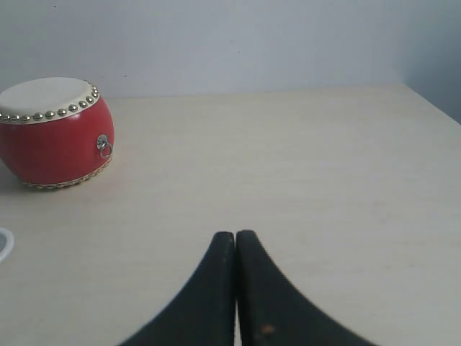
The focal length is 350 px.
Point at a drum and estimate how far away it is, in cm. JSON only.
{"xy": [50, 138], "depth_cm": 38.5}
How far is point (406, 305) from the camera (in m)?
0.300
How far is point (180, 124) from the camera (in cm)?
58.4
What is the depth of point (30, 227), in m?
0.385
